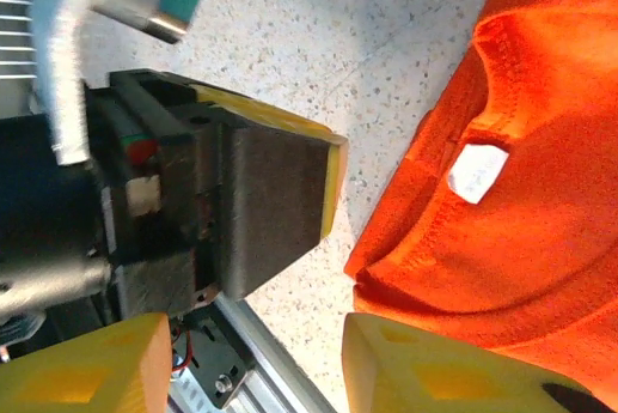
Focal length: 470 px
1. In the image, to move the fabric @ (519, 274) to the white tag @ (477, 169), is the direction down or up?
Up.
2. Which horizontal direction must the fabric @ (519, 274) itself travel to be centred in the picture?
Left.
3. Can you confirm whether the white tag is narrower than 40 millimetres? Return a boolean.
True
